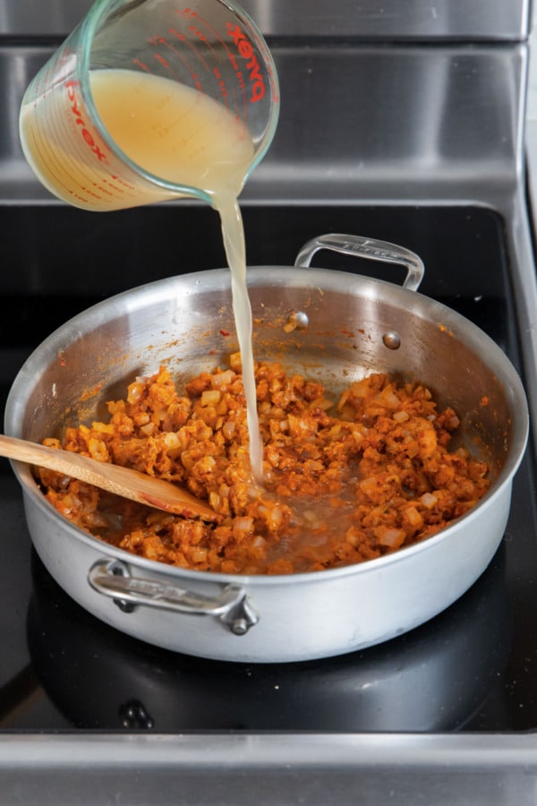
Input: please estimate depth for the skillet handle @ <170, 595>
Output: 87.0 cm
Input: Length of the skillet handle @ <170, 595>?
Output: 9.5 cm
